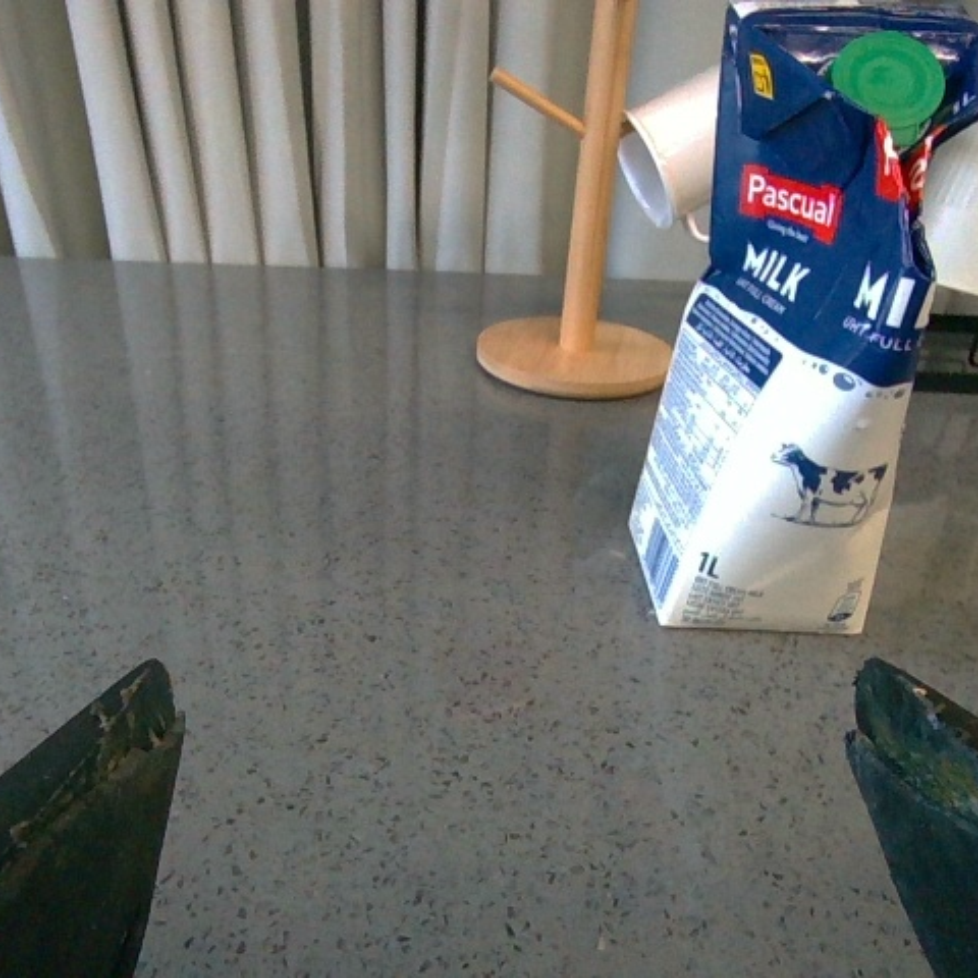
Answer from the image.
Q1. How much jaw opening does the green cap at [883, 70] require? I need it in cm. Reply in plain English.
A1. Maybe 2.9 centimeters.

Q2. closest to cam between the green cap at [883, 70] and the wooden mug tree at [571, 355]? Reply in plain English.
A2. Should be the green cap.

